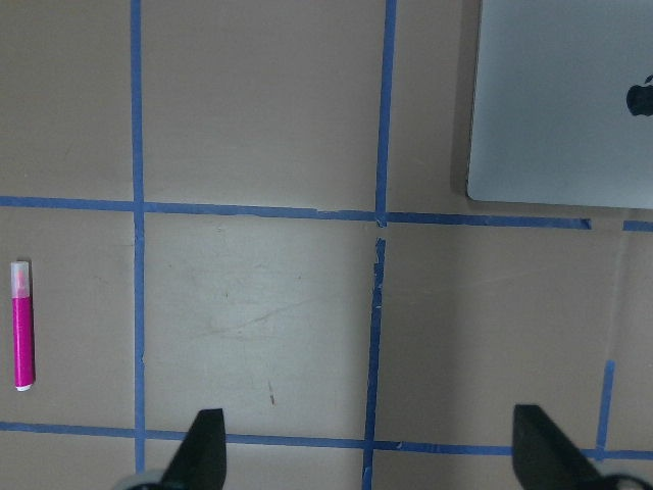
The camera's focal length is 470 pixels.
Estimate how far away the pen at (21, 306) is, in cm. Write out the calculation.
Real size: about 13.3 cm
Edges: (20, 260), (25, 389)
Apparent size = sqrt((25 - 20)^2 + (389 - 260)^2) = 129 px
Depth = focal length * real size / apparent size = 470 * 13.3 / 129 = 48.5 cm
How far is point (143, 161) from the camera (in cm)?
46.4
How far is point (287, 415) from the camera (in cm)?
49.5
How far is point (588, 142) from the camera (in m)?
0.45
